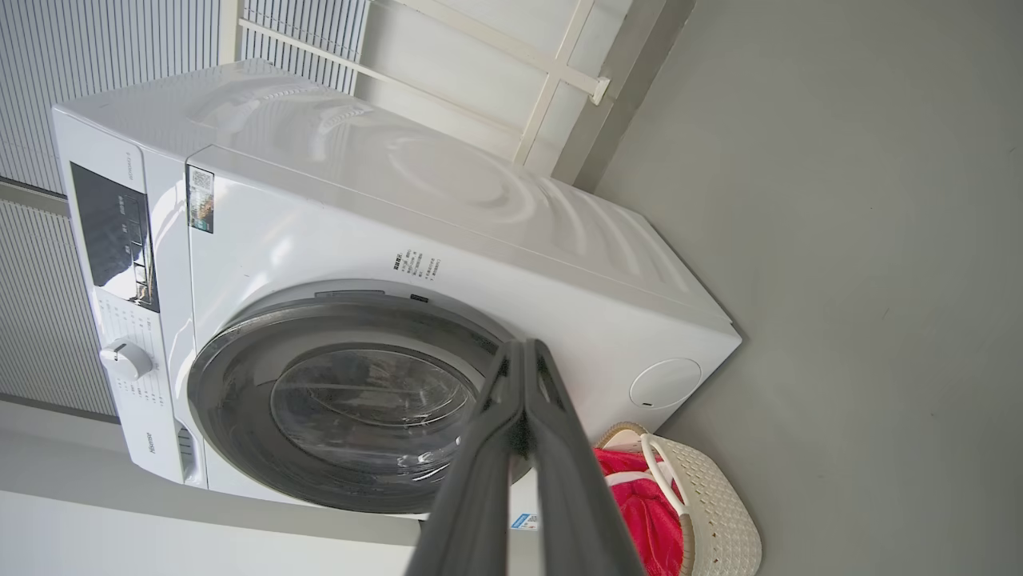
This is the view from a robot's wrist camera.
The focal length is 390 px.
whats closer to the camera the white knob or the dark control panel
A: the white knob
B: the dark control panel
B
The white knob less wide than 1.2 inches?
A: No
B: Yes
A
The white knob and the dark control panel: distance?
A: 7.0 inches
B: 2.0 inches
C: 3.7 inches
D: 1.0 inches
A
